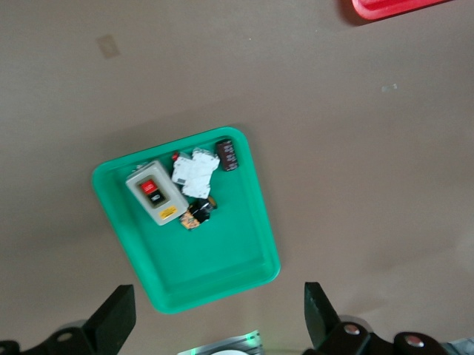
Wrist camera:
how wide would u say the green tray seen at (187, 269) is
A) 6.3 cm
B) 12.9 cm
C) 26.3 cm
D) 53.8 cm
C)
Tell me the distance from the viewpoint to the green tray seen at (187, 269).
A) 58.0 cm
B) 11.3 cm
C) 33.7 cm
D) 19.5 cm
A)
